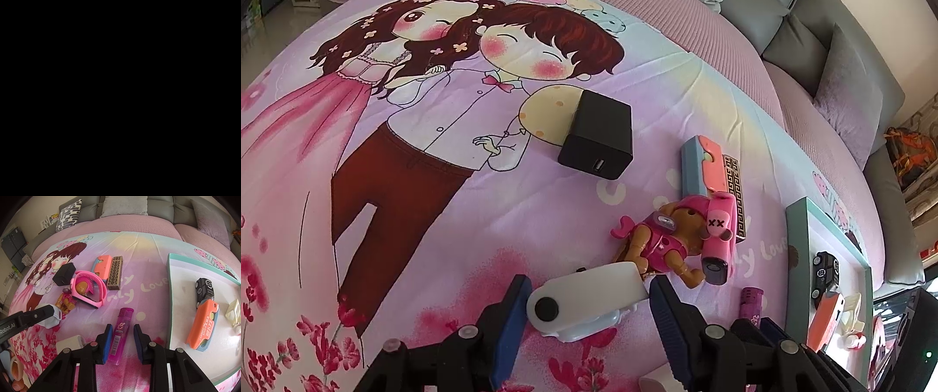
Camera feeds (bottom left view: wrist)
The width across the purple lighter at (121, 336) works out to 1.8 cm.
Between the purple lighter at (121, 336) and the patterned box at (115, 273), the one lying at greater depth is the patterned box.
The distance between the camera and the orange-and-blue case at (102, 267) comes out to 16.6 cm.
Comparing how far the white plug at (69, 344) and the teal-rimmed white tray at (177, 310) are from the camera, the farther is the teal-rimmed white tray.
